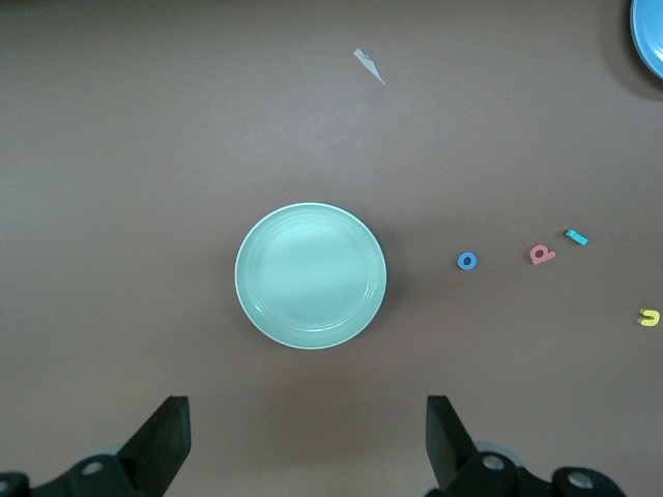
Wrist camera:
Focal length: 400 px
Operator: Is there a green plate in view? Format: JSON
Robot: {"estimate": true}
